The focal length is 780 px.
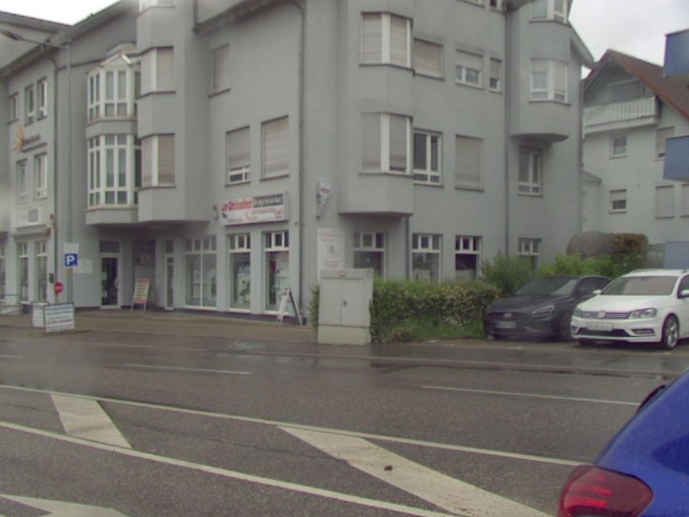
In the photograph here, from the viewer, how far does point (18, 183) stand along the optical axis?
31538mm

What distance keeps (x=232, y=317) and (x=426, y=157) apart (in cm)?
849

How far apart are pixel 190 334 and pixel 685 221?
2692 cm

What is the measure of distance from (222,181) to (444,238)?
7405mm

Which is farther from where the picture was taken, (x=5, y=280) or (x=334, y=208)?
(x=5, y=280)

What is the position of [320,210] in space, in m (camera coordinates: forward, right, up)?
(22.12, -0.72, 1.30)

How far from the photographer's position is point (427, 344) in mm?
16578

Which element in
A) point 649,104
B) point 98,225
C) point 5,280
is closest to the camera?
point 98,225

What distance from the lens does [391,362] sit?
13757 millimetres

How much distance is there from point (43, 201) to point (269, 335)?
45.5 feet

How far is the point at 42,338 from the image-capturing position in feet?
69.3

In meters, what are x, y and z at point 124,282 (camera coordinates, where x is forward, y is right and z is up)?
(29.43, -8.39, -0.89)

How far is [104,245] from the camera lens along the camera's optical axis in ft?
95.4

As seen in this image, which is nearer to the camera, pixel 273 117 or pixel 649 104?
pixel 273 117

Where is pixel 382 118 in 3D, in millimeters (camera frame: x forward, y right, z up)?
(22421, 1043, 3867)

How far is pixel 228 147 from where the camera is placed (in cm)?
2526

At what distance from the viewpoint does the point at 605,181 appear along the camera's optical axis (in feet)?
135

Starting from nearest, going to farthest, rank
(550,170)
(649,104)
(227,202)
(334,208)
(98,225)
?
1. (334,208)
2. (227,202)
3. (98,225)
4. (550,170)
5. (649,104)

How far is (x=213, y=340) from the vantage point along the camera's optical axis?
18980 mm

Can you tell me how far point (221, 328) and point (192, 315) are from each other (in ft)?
15.1

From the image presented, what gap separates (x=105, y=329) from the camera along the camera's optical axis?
22918 mm

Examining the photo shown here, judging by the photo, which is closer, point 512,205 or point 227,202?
point 227,202

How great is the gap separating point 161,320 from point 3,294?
447 inches
